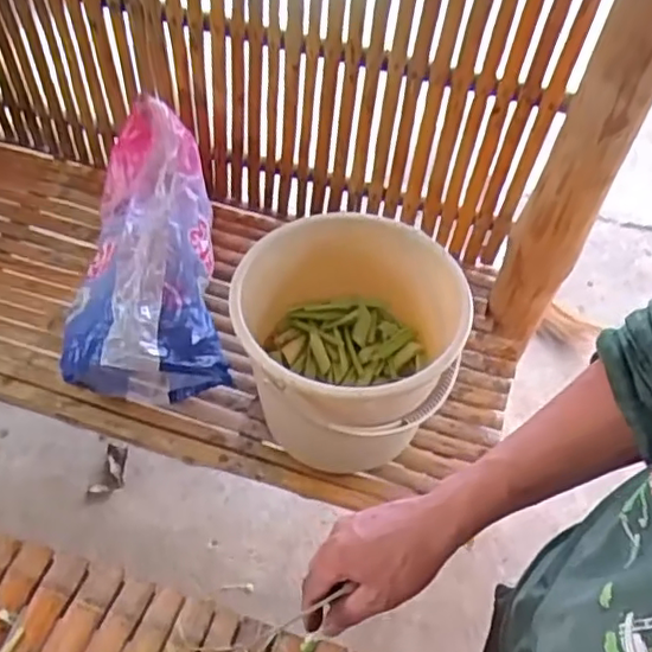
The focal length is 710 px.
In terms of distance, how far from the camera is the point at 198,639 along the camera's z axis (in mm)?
607

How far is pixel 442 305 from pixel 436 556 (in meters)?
0.599

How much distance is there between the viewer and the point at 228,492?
5.035 feet

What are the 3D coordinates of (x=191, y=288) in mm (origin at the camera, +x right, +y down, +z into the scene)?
(-205, -57, 1095)

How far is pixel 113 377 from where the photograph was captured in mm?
1146

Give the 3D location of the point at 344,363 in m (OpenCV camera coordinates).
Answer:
(0.028, 0.057, 1.072)

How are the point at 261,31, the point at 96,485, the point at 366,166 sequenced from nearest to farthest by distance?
the point at 261,31
the point at 366,166
the point at 96,485

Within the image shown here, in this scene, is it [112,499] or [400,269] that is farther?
[112,499]

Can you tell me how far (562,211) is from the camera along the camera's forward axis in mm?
1072

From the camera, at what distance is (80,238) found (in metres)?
1.363

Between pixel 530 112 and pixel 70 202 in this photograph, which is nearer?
pixel 530 112

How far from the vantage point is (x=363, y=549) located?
1.761 feet

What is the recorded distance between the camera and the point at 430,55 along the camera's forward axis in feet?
3.631

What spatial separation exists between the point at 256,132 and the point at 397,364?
55.0cm

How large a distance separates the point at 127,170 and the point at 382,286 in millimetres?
514

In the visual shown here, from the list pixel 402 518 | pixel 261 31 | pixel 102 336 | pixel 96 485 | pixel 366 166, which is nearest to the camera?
pixel 402 518

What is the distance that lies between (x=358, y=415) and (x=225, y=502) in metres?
0.736

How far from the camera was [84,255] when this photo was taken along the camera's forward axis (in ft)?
4.381

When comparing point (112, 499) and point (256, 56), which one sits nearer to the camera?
point (256, 56)

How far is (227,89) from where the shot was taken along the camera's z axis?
128.8 centimetres

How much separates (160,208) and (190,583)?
0.733 meters

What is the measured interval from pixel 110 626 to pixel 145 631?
2.9cm

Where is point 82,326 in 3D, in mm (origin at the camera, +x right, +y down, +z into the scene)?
(-356, 1, 1055)
